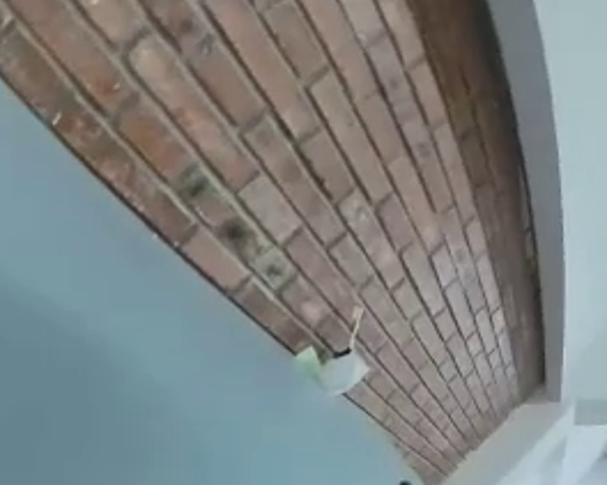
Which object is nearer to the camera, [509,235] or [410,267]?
[410,267]

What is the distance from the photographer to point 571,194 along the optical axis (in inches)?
26.08

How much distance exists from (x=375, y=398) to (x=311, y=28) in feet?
2.691

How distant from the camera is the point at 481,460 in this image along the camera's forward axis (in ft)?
4.047

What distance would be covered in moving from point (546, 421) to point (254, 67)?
1735 millimetres

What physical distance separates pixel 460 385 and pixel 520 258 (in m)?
0.475

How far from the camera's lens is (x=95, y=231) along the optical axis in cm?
35.7

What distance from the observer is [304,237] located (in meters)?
0.619

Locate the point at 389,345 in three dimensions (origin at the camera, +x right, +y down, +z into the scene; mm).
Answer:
(203, 247, 794)

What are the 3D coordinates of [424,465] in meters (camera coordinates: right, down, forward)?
(0.448, 0.874, 1.116)

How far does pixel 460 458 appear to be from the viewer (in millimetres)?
1261

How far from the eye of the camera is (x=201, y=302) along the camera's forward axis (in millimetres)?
480

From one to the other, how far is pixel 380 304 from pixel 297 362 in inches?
8.66

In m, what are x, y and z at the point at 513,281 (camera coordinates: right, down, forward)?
(0.632, 0.094, 0.928)

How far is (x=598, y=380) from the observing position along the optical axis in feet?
3.821

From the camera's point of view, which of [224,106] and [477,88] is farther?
[477,88]

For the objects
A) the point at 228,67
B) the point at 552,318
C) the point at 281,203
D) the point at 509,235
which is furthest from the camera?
the point at 552,318

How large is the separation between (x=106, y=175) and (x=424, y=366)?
33.24 inches

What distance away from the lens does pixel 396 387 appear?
0.862 metres

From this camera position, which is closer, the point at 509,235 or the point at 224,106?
the point at 224,106

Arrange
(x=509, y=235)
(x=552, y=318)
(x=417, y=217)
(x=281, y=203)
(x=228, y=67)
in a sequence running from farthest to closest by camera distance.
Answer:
(x=552, y=318) → (x=509, y=235) → (x=417, y=217) → (x=281, y=203) → (x=228, y=67)

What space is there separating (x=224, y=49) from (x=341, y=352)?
1.780ft

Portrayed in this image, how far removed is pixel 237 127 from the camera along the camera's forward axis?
522 mm
